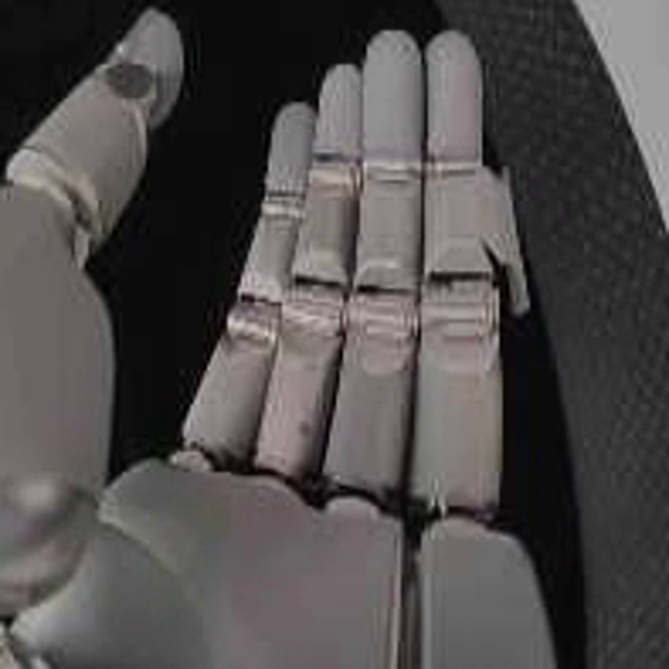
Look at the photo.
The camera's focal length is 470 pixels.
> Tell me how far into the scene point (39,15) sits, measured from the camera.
618 mm
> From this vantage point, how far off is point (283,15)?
640 mm
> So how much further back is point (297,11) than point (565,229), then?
382 mm
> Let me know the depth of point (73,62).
612 mm
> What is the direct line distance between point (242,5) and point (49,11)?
359 mm
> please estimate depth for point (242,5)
663 mm
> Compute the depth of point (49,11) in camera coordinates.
621 mm
